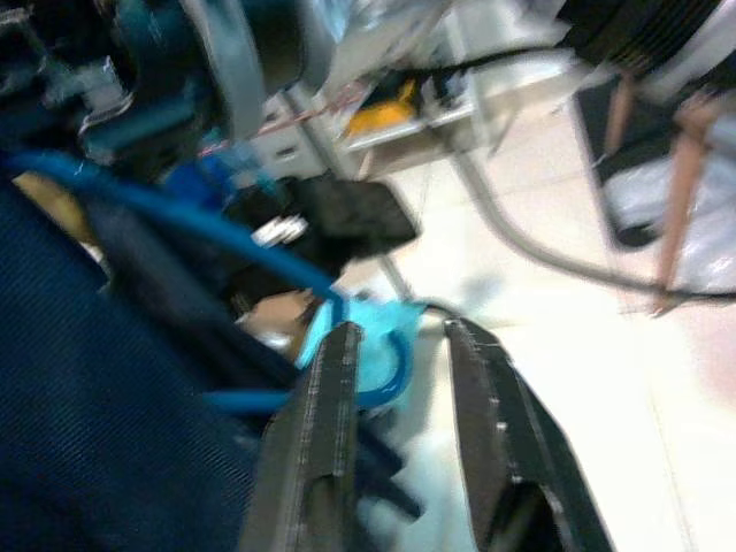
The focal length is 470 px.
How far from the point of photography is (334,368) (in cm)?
8.9

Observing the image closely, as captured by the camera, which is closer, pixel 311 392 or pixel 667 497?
pixel 311 392

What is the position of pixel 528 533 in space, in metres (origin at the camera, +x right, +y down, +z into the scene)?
(0.023, 0.038, 0.068)

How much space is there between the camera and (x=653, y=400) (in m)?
0.843

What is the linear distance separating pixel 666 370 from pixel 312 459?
3.218ft

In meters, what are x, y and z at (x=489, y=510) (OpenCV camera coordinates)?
(0.019, 0.037, 0.073)

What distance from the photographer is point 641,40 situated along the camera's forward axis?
7.08 inches

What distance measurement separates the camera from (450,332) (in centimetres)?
10.9

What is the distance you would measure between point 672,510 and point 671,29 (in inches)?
33.61

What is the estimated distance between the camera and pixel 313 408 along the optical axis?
0.260 ft

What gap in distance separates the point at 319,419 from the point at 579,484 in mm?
41

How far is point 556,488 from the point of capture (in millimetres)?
65

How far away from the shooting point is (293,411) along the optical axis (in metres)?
0.081

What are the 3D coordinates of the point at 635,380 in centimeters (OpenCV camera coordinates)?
(49.8, 20.0, 87.0)

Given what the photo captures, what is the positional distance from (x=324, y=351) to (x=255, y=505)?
0.033 meters

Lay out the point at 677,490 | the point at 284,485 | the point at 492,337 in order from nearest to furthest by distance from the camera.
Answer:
the point at 284,485, the point at 492,337, the point at 677,490

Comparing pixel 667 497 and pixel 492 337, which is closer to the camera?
pixel 492 337

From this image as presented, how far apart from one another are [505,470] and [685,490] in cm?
92.4

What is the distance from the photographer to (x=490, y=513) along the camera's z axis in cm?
7.3

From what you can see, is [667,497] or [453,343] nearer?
[453,343]

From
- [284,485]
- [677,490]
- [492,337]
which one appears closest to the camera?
[284,485]

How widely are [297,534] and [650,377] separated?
3.196ft

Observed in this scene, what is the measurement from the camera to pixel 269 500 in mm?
67
